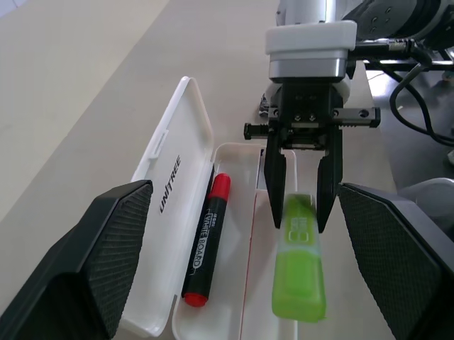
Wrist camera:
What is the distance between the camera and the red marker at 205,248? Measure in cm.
It's 20.9 centimetres away.
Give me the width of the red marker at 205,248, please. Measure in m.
Something like 0.019 metres.
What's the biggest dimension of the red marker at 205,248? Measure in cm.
10.8 centimetres or so.
